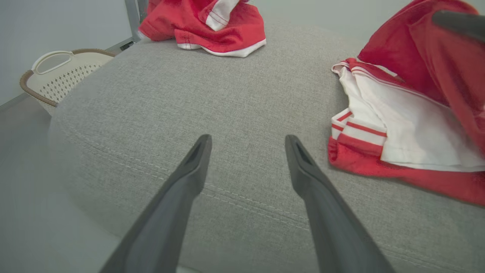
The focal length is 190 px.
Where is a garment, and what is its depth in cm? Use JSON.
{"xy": [218, 25], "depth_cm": 23.3}
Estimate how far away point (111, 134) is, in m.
0.169
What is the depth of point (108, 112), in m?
0.178
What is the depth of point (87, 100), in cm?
18.6
